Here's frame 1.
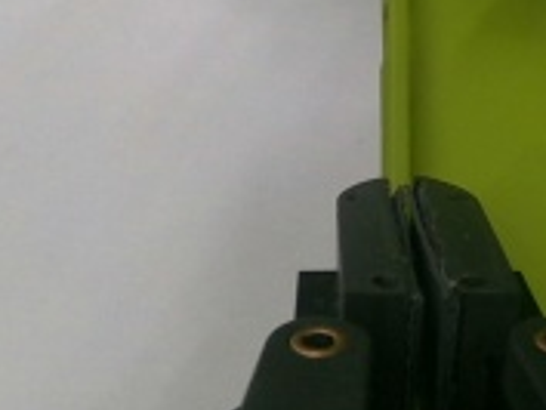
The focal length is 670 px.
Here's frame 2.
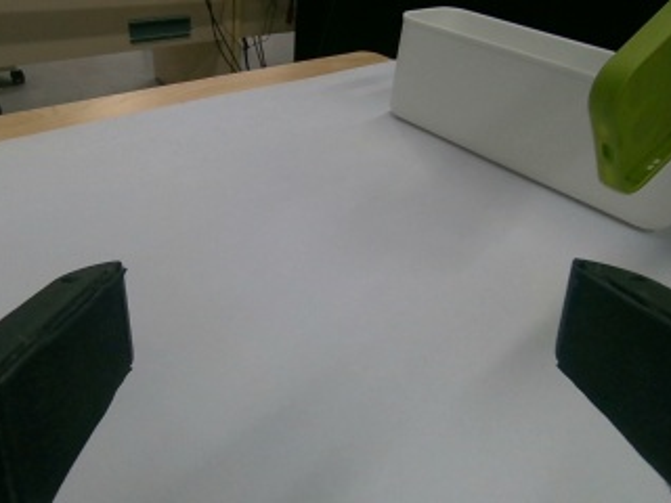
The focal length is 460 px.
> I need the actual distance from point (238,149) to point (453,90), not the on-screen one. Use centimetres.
19.8 cm.
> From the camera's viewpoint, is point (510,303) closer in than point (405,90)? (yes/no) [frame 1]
Yes.
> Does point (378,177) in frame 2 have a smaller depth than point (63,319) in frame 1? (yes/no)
No.
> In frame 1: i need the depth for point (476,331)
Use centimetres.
7.2 cm.
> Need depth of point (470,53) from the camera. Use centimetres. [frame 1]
11.6 cm.
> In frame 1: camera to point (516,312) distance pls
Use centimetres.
7.1 cm.
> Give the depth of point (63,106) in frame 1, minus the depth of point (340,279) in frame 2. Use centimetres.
4.3 cm.
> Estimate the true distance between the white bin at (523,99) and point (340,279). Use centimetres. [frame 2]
22.9 cm.
